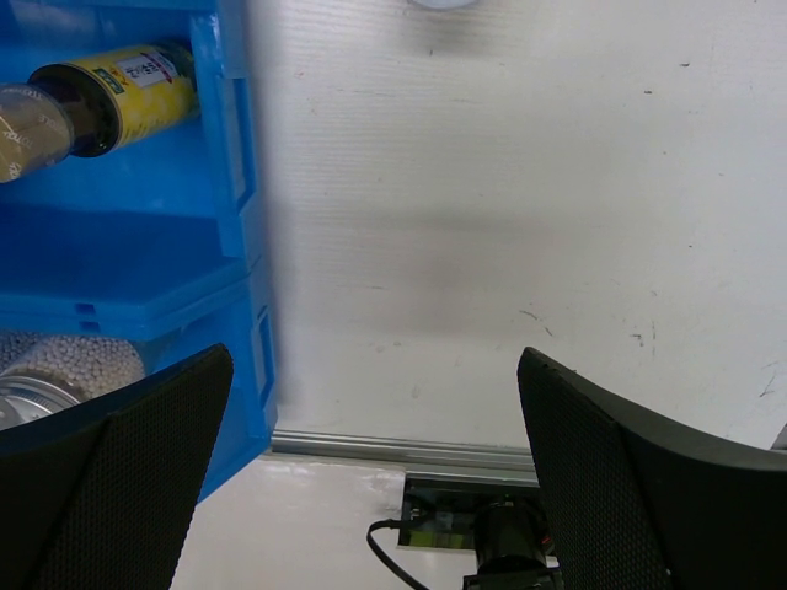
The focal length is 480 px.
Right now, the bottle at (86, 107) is 0.150 m from the gripper tips.
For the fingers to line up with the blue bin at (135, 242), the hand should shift 0.154 m left.
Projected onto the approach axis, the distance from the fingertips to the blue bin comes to 0.132 m.
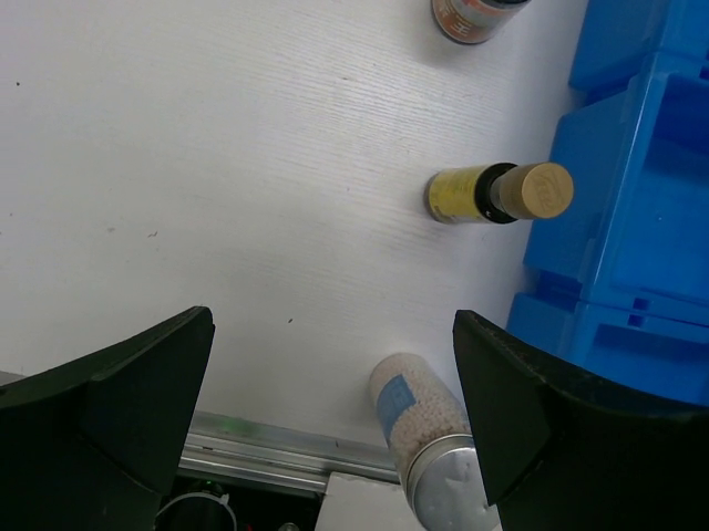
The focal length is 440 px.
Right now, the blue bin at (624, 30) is 0.300 m from the gripper tips.
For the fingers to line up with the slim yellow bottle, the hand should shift 0.088 m right.
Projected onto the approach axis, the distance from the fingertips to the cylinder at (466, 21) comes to 0.252 m.
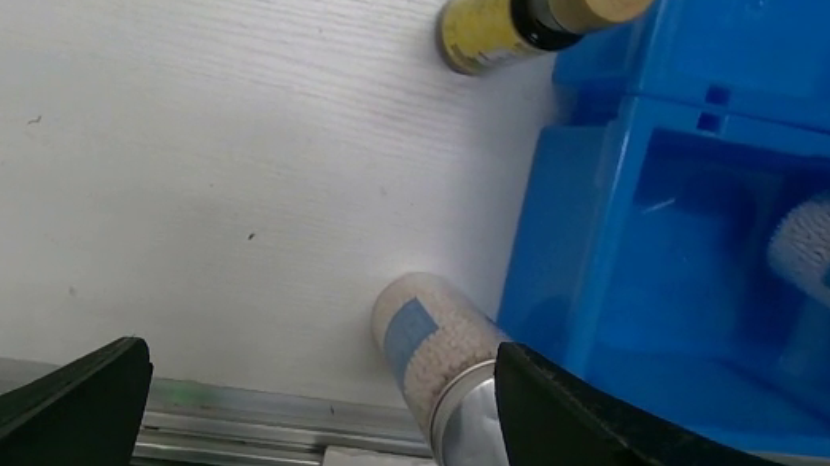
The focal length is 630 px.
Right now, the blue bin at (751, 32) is 0.359 m from the gripper tips.
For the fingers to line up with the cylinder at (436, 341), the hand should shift 0.048 m right.
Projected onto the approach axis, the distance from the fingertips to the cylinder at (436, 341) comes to 0.076 m.
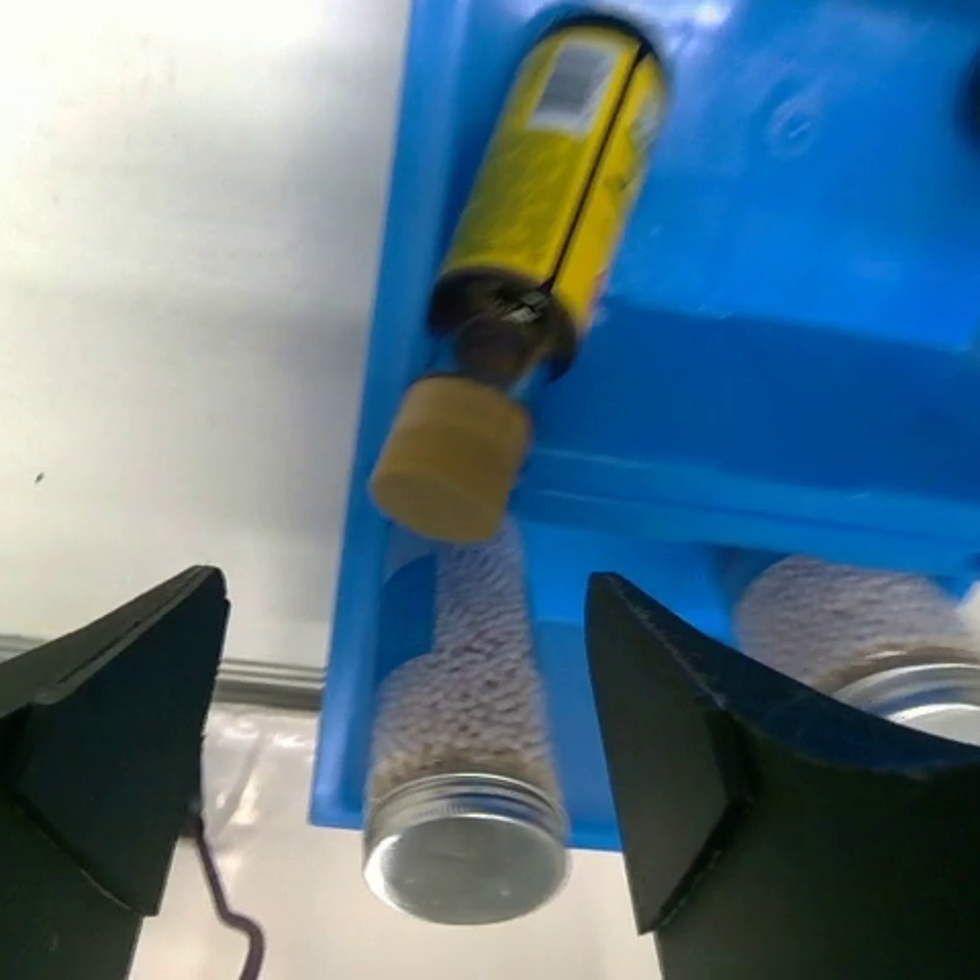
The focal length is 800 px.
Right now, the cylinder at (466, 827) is 0.095 m from the gripper tips.
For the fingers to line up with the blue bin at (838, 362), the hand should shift 0.143 m right.
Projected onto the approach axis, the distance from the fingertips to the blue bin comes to 0.126 m.
